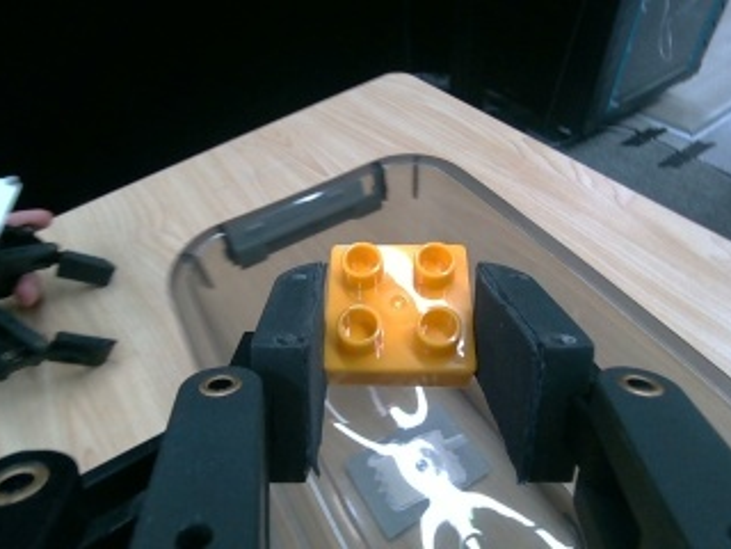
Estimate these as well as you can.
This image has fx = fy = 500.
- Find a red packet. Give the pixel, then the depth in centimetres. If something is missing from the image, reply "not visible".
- not visible
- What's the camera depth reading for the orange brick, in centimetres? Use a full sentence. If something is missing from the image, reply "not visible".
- The image puts the orange brick at a depth of 10.8 centimeters.
